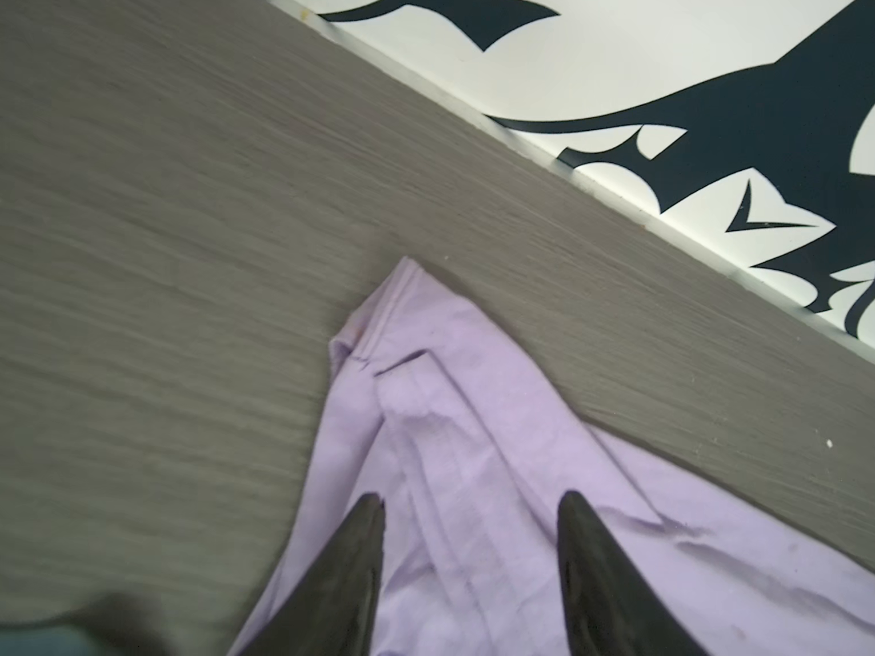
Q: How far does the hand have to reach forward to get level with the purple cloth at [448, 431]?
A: 11.5 centimeters.
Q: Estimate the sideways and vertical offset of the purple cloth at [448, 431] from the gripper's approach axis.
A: 1.0 centimeters to the left / 8.6 centimeters down.
